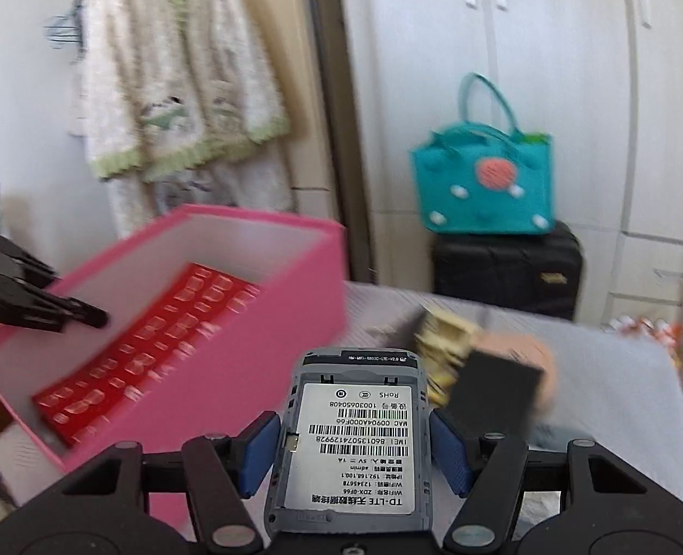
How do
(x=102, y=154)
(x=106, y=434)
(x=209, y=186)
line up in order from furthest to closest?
(x=209, y=186) → (x=102, y=154) → (x=106, y=434)

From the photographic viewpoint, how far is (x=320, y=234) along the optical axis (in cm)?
35.7

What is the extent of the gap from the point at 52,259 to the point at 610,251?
1820 millimetres

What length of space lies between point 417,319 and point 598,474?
0.27 metres

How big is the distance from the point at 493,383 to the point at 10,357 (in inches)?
16.11

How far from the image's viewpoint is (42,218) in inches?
46.21

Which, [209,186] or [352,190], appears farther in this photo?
[209,186]

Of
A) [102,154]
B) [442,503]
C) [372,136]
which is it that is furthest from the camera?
[372,136]

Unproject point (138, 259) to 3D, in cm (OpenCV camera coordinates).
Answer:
(-22.6, -2.6, 41.3)

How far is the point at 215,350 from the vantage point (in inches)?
9.69

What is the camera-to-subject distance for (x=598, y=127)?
0.80 m

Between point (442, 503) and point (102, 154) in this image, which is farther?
point (102, 154)

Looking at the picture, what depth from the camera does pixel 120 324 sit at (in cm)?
39.2

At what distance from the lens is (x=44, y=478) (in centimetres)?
24.9

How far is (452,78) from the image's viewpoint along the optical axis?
2.931 ft

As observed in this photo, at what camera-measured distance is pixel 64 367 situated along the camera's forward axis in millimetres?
334

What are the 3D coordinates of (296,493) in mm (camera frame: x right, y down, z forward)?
(-13, 60, 102)

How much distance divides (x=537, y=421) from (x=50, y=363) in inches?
17.13

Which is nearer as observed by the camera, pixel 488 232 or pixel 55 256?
pixel 488 232

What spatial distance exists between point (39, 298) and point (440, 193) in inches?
30.71

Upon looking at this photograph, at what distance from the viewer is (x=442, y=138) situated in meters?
0.87

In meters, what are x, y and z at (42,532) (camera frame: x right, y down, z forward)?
(-0.050, 0.040, 0.043)

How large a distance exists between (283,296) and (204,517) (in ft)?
0.80
